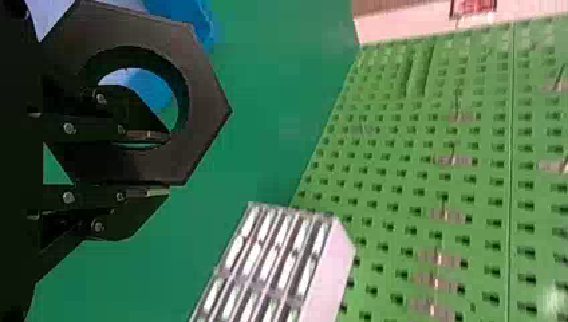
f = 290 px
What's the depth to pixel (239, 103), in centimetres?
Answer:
The camera is 61.6 centimetres from pixel (239, 103).
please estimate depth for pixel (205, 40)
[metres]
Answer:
0.414 metres, roughly.
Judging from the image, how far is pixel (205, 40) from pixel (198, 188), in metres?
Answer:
~0.265 metres
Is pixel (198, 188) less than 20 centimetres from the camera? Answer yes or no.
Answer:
no
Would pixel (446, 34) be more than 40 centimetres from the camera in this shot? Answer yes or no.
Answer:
yes
